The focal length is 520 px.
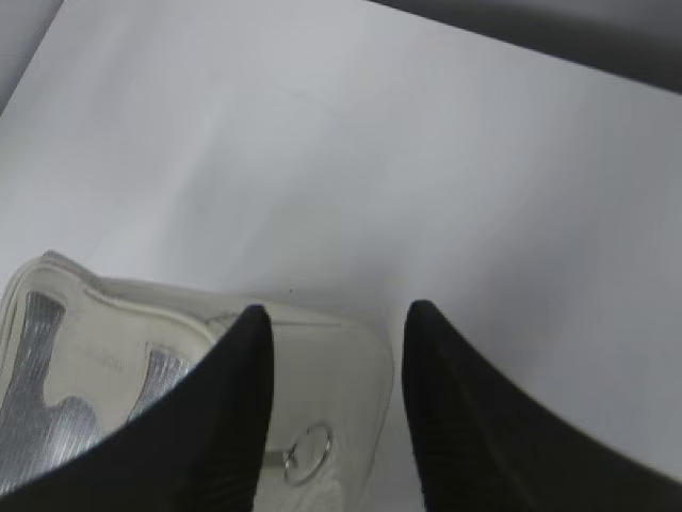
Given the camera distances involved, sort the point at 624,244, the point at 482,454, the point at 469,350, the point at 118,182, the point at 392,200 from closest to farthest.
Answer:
the point at 482,454
the point at 469,350
the point at 624,244
the point at 392,200
the point at 118,182

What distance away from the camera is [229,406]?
8.1 cm

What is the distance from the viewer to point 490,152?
0.285 m

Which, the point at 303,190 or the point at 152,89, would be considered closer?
the point at 303,190

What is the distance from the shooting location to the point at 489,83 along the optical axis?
11.68 inches

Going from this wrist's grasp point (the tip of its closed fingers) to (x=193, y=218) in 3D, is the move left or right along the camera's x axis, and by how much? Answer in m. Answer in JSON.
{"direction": "left", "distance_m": 0.118}

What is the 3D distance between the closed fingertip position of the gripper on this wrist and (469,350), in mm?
36

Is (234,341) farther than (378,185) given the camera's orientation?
No

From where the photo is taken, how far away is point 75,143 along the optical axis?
555 mm

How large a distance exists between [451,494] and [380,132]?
27.3 centimetres

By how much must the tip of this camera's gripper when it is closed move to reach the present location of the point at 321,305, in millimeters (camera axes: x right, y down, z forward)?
(-13, 18, 204)

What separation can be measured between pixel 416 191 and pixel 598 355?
128 millimetres

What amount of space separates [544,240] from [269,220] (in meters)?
0.188

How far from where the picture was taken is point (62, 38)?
0.635 meters

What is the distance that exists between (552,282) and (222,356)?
0.197 metres

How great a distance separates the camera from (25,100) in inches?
25.67

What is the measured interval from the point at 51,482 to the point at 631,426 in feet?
0.737

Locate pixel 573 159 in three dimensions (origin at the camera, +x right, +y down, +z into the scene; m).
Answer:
(0.114, -0.038, 0.260)

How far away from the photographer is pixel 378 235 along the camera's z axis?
1.027ft

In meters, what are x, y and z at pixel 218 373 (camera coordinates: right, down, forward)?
(-0.021, 0.023, 0.087)

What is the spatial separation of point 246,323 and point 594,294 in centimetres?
18.8

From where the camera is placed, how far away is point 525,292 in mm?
255

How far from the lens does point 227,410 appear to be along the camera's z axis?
0.260 feet

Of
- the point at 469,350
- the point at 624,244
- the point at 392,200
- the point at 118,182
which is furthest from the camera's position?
the point at 118,182

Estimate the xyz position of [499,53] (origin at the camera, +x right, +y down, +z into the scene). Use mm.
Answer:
(88, -104, 298)

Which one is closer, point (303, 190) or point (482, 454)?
point (482, 454)

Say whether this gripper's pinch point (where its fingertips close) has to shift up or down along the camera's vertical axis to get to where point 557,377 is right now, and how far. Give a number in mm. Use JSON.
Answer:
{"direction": "down", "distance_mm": 38}
